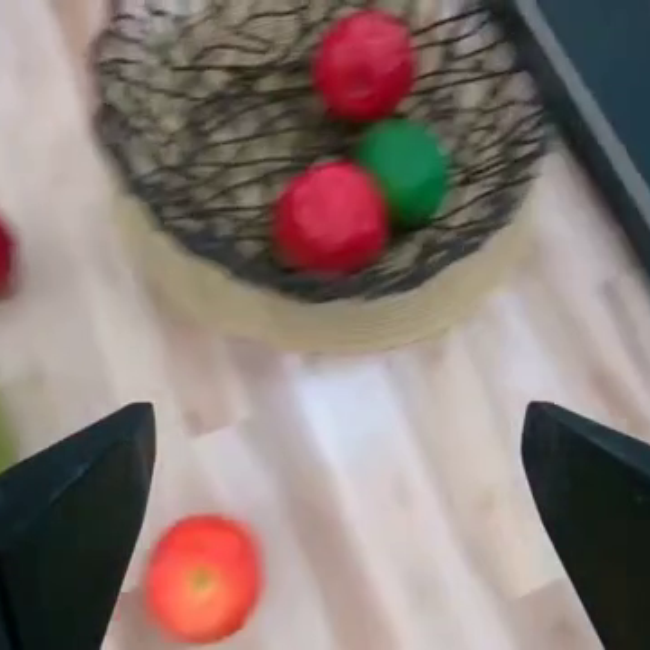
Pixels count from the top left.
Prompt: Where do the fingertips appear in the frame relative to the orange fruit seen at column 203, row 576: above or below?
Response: In the frame, the fingertips are above the orange fruit seen at column 203, row 576.

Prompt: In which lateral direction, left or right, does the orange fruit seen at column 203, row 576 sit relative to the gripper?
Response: Pretty sure it's left.

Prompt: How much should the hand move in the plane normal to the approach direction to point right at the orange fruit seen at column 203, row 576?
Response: It's 0.060 meters to the left and 0.196 meters down.

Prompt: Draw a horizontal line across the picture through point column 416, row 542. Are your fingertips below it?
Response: No.

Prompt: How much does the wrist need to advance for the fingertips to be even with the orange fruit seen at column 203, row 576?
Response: Looks like 0.170 meters.

